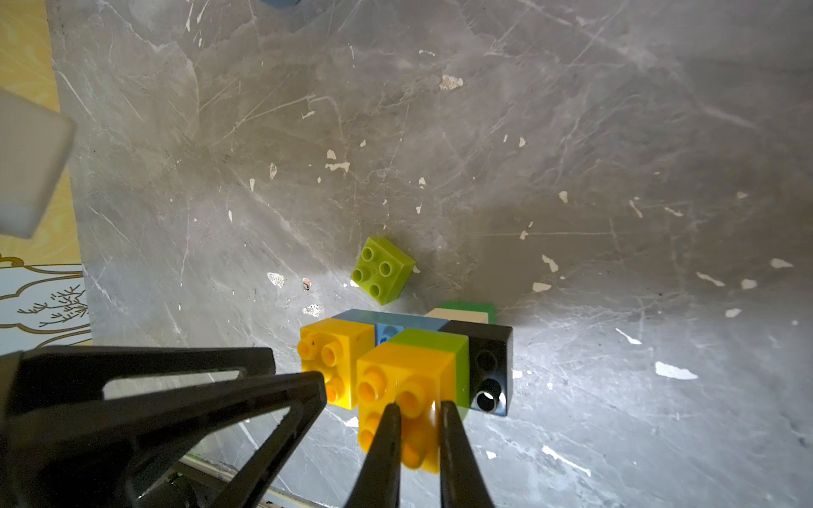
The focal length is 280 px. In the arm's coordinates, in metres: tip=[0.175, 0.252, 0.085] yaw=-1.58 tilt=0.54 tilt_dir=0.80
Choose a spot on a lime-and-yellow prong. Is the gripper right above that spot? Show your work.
Lime-and-yellow prong: pixel (408, 387)
Spot straight below the gripper: (418, 416)
Offset right in the picture ≈ 0.001 m
Offset up in the picture ≈ 0.016 m
Picture right, in the arm's axes = (cos(yaw), sin(yaw)) = (cos(-1.58), sin(-1.58)) = (-0.009, -1.000)
Picture up, in the arm's axes = (-sin(yaw), cos(yaw)) = (1.000, -0.009)
Move = offset right × picture right + offset up × picture up = 0.001 × (-0.009, -1.000) + 0.016 × (1.000, -0.009) = (0.016, -0.001) m
Goal = tip + move = (0.175, 0.252) + (0.016, -0.001) = (0.191, 0.251) m
Length of the move = √(0.016² + (-0.001)²) = 0.016 m
Lined up (within 0.02 m)? 0.016 < 0.02, so yes
